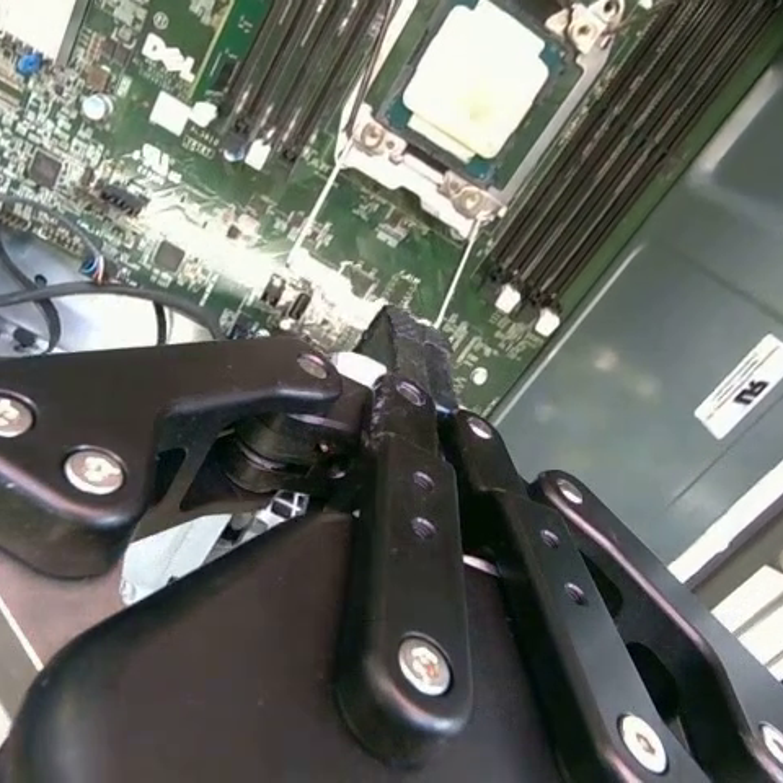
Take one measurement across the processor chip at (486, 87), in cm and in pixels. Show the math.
Physical size ≈ 4.4 cm
Endpoints: (425, 51), (527, 112)
Size in pixels = √((527 - 425)² + (112 - 51)²) = 119 px
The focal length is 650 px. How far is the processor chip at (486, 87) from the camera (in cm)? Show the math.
Distance from the camera = focal length × physical size / size in pixels = 650 × 4.4 / 119 = 24.0 cm
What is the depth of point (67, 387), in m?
0.08
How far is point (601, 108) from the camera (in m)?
0.24
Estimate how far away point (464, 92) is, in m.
0.24
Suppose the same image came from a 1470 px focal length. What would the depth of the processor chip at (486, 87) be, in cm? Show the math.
Distance from the camera = focal length × physical size / size in pixels = 1470 × 4.4 / 119 = 54.4 cm
